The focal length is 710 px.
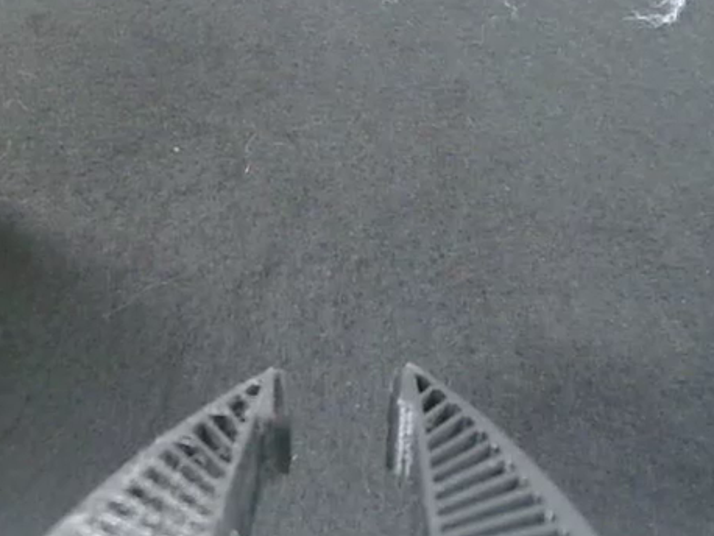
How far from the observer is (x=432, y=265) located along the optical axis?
8.69 inches

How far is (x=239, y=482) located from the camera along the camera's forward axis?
10.4 centimetres

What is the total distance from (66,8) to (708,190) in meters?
0.252

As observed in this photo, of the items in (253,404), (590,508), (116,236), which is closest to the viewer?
(253,404)

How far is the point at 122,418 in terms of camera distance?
204mm

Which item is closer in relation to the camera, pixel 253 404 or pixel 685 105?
pixel 253 404

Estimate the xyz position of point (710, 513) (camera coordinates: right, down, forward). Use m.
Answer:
(0.089, 0.062, 0.181)

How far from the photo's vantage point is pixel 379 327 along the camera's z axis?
0.212 metres

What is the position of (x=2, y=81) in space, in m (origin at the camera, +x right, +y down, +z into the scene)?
(-0.137, -0.072, 0.274)

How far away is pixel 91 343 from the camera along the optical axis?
0.709ft

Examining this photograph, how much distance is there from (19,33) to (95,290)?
130mm

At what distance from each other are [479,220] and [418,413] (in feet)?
0.394

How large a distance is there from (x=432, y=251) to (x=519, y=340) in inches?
1.54

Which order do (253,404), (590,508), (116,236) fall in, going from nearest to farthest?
(253,404), (590,508), (116,236)

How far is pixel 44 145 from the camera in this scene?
0.841 ft

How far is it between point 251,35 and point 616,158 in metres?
0.143

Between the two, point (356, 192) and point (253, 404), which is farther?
point (356, 192)

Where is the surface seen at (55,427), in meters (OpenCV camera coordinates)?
(-0.088, 0.047, 0.204)

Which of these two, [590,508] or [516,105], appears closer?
[590,508]

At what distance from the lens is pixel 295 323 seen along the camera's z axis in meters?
0.215

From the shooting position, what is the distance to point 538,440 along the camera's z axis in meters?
0.193

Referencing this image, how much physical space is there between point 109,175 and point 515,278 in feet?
0.469

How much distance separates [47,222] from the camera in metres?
0.240
